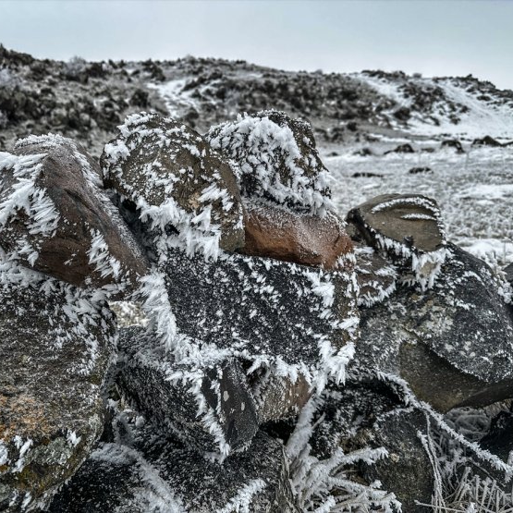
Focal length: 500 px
physical length of the rock located at (255, 314): 0.363 m.
nearer the camera, the reddish-brown rock located at (55, 214) or the rock located at (255, 314): The reddish-brown rock.
